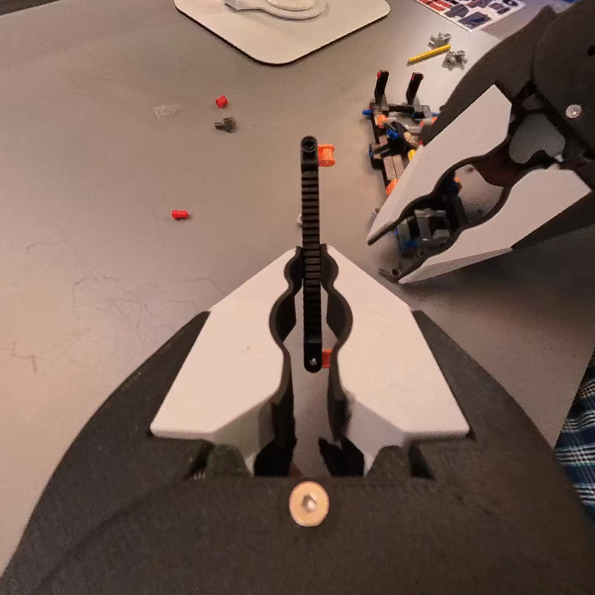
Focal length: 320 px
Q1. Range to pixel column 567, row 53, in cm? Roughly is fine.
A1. ~13 cm.

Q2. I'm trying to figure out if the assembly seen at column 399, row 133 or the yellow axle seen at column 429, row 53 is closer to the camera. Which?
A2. The assembly.

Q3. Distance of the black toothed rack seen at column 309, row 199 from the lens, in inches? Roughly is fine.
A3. ~5 in.

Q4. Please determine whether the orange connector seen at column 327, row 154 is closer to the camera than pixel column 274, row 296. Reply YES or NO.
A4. NO.

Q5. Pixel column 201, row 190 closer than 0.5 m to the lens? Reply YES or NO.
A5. YES.

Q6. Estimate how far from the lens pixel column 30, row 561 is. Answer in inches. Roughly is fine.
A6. ~2 in.

